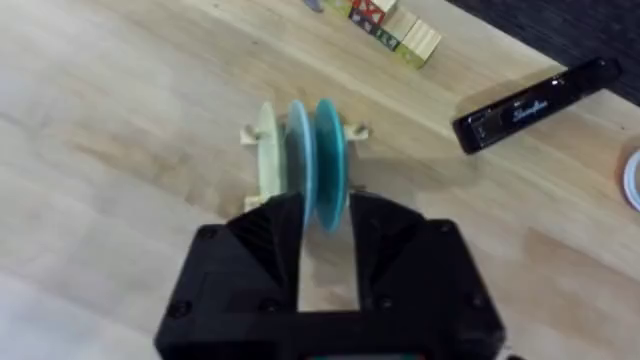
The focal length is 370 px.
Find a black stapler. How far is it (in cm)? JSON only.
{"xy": [536, 105], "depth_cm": 33.7}
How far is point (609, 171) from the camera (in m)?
0.411
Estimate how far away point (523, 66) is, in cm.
40.2
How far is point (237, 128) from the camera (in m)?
0.371
